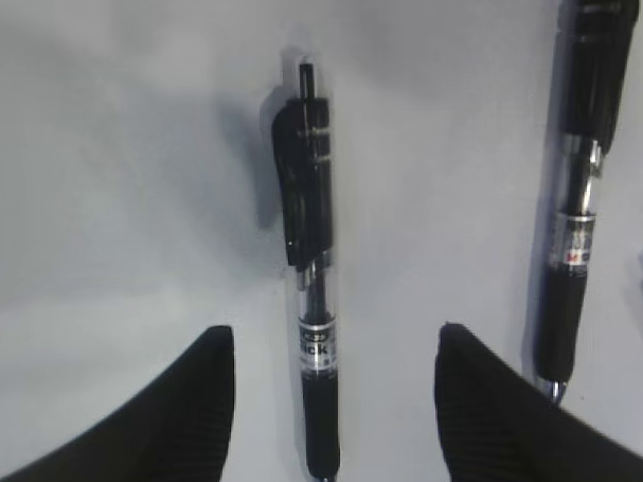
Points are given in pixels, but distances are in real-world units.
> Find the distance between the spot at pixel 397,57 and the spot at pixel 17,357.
143 mm
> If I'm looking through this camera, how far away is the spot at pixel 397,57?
143 mm
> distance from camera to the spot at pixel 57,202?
147 mm
